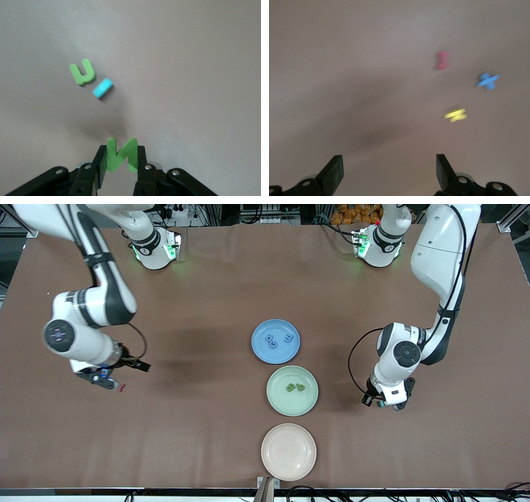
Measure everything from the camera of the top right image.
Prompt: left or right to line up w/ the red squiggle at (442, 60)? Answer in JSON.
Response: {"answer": "right"}

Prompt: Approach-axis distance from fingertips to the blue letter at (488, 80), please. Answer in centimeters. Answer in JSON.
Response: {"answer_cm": 15.8}

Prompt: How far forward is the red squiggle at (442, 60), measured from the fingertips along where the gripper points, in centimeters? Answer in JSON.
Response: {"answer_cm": 15.2}

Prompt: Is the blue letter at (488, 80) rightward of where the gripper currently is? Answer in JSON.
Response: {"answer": true}

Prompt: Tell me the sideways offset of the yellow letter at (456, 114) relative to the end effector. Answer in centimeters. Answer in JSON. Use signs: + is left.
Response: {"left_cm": -12.9}

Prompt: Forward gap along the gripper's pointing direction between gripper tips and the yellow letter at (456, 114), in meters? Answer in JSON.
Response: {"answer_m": 0.164}

